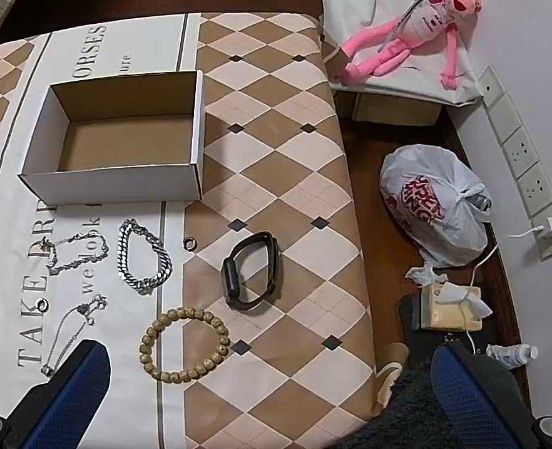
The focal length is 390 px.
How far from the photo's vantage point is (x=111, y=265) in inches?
14.14

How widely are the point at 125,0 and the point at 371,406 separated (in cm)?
148.8

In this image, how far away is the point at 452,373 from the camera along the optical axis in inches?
3.77

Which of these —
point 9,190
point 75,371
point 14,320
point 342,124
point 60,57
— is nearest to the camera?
point 75,371

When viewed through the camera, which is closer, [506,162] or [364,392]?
[364,392]

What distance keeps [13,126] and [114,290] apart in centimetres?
28.3

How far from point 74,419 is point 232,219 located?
314mm

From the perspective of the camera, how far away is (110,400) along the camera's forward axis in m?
0.307

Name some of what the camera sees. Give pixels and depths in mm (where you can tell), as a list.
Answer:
- plastic bag (436,206): 724 mm
- black smartwatch (253,272): 370 mm
- pink plush toy (411,24): 822 mm
- thick silver chain bracelet (145,257)
- thin silver chain (77,251)
- wooden bead bracelet (184,345)

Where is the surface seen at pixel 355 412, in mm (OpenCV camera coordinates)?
(75, 174, 323)

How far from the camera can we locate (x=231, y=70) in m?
0.473

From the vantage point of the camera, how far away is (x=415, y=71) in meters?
0.858

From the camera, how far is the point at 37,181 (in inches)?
12.88

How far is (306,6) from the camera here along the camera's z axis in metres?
1.241

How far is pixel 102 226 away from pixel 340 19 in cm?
84.3

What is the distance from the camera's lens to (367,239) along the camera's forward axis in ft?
2.874

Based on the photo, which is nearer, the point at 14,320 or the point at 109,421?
the point at 109,421

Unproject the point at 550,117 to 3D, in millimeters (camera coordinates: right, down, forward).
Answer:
(533, -211, 591)
